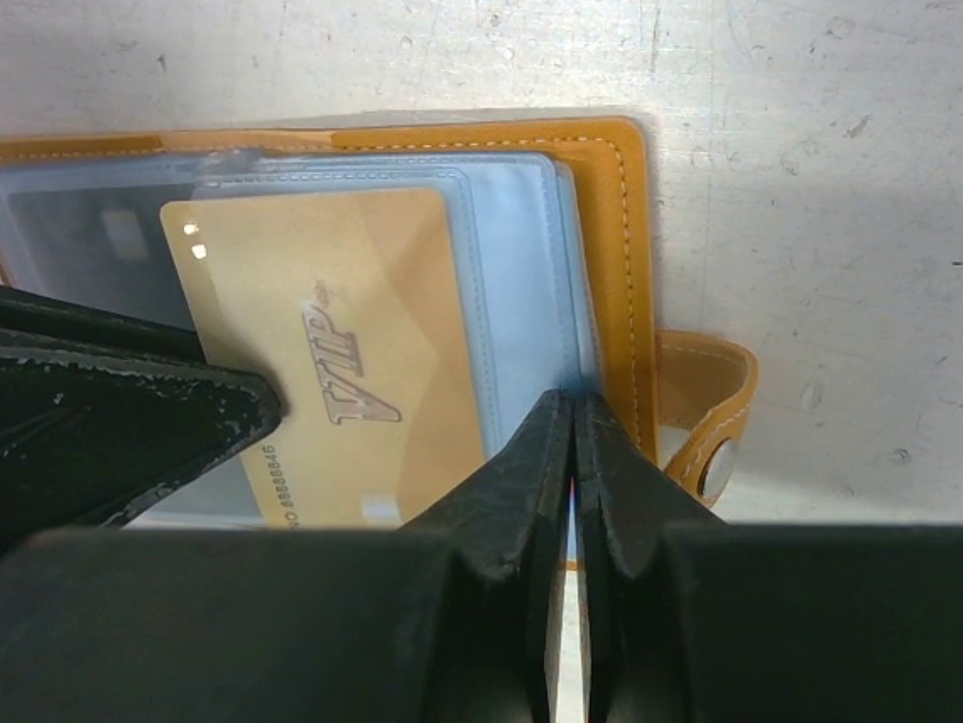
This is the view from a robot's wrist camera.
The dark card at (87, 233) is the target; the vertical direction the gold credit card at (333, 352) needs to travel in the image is up.
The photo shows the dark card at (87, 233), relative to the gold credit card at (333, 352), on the left.
